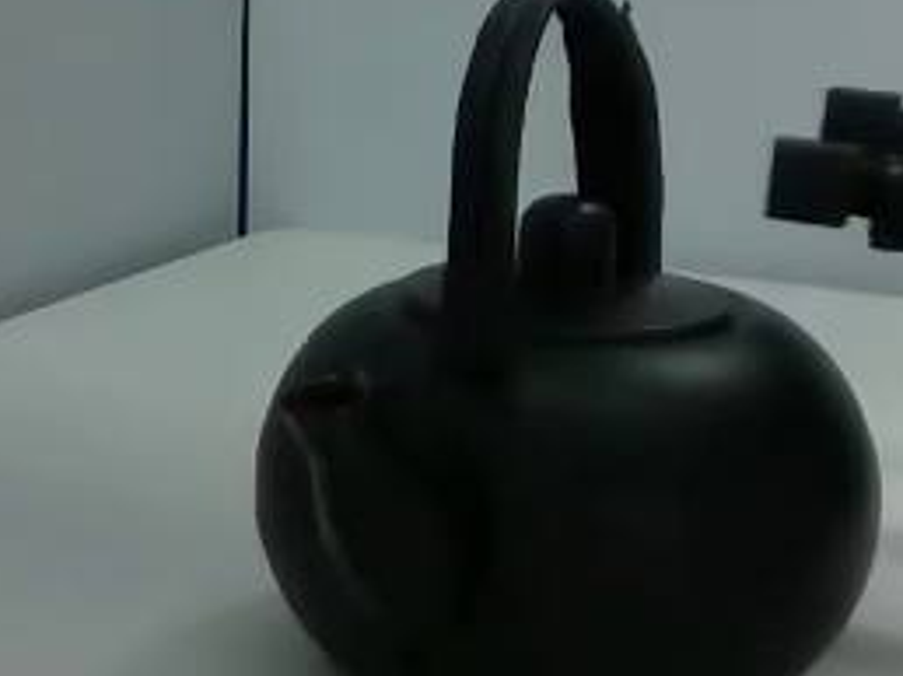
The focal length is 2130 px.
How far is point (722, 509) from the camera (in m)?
0.411
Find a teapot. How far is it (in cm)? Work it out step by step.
Location: (572, 481)
Endpoints: (270, 565), (731, 292)
Apparent size = sqrt((731 - 270)**2 + (565 - 292)**2) = 536 px
Actual size ~ 11.2 cm
Depth = focal length * actual size / apparent size = 2130 * 11.2 / 536 = 44.5 cm
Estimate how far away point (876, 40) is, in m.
0.817
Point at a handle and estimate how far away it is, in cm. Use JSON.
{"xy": [610, 78], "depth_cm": 47.1}
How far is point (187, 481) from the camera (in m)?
0.607
